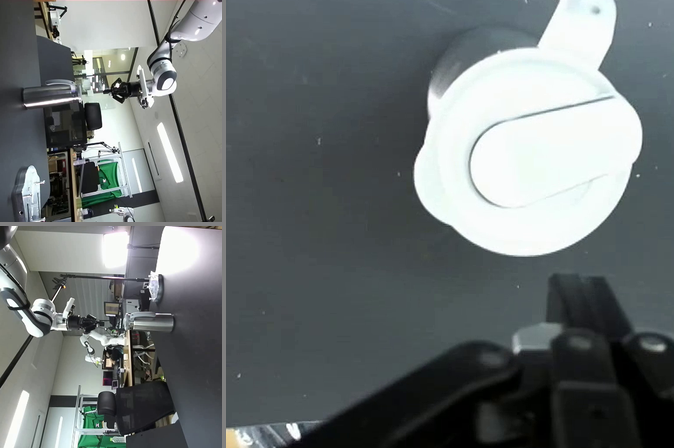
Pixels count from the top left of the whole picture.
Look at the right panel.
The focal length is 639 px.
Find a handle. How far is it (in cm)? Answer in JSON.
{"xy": [588, 23], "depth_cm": 26.9}
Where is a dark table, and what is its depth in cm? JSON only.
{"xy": [297, 331], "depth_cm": 56.2}
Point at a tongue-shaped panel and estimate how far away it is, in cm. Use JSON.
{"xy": [558, 150], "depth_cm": 25.9}
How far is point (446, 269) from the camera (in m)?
0.544
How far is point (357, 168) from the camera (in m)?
0.513
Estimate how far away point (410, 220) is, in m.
0.529
